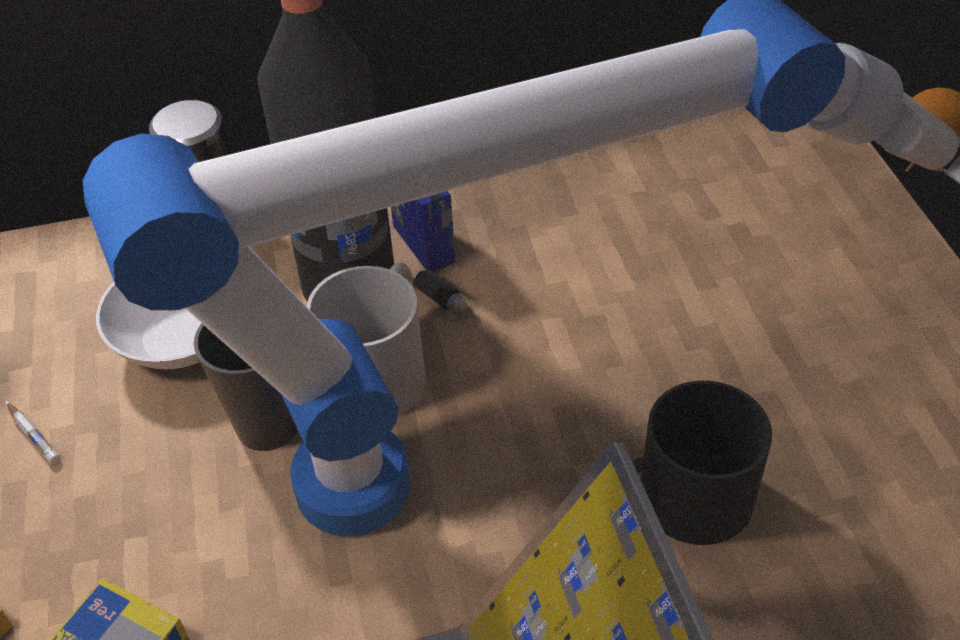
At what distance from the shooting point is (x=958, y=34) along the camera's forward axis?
9.575 feet

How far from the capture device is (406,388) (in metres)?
0.922

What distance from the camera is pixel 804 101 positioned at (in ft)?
2.501

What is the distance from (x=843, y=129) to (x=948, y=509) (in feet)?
0.992

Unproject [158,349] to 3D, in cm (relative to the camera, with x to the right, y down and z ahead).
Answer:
(-28.4, 2.6, 99.2)

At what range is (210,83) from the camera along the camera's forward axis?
1.272 metres

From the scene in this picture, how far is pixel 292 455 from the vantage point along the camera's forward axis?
915mm

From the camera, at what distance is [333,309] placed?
3.082ft

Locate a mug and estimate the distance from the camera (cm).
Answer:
(704,445), 89.5 cm

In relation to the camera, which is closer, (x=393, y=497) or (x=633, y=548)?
(x=633, y=548)

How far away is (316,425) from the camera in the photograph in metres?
0.757

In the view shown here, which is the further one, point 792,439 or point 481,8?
point 481,8

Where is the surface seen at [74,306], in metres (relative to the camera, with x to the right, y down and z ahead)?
(-0.375, -0.012, 1.037)

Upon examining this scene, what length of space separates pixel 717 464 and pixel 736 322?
0.526 feet

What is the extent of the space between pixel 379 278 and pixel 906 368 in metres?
0.454

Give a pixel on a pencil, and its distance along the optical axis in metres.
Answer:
(34,434), 0.927 metres

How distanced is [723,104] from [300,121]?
0.319 m

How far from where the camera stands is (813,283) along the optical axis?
3.371ft

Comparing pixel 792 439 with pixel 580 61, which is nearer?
pixel 792 439
